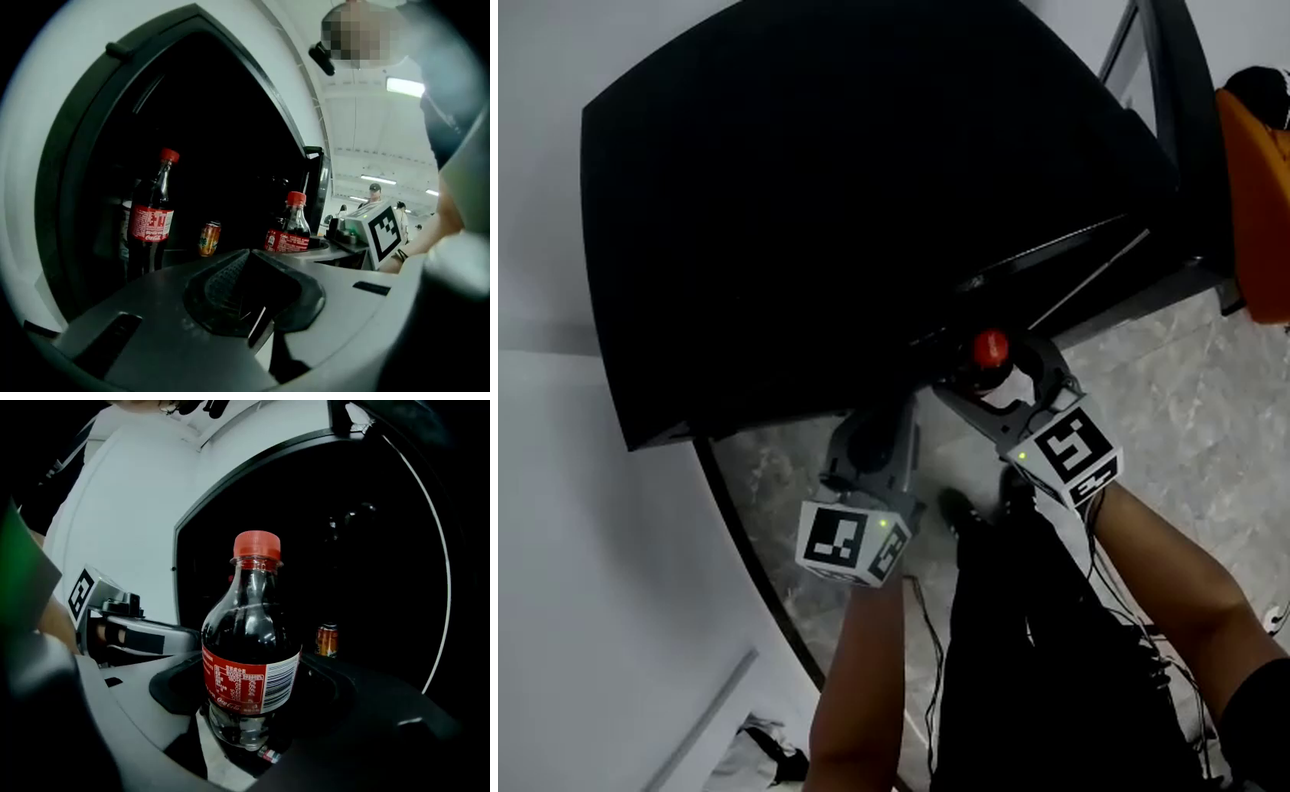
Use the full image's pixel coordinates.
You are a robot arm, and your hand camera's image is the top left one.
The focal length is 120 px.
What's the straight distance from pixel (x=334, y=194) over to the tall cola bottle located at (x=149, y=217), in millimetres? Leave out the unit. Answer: 7256
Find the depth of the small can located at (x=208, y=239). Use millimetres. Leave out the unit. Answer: 328
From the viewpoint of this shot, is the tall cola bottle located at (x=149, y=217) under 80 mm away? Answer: nope
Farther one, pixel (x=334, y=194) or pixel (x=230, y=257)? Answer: pixel (x=334, y=194)
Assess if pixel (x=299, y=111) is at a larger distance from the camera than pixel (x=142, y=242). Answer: yep
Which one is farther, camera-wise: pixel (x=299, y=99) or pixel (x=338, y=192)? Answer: pixel (x=338, y=192)
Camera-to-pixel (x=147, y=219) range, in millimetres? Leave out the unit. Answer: 113
